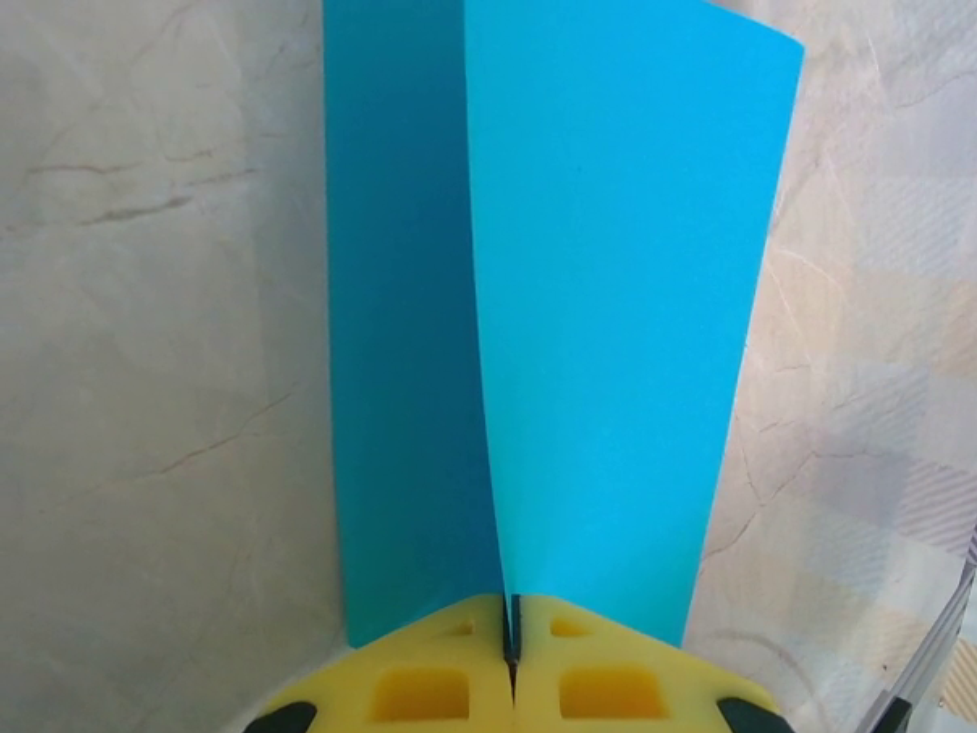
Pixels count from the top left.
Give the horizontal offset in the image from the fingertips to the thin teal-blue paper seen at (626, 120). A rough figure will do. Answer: 2 cm to the right
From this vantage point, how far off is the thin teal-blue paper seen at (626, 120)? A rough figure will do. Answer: 10 cm
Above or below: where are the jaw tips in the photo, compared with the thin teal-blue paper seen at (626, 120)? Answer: below
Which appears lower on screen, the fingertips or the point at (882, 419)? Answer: the fingertips
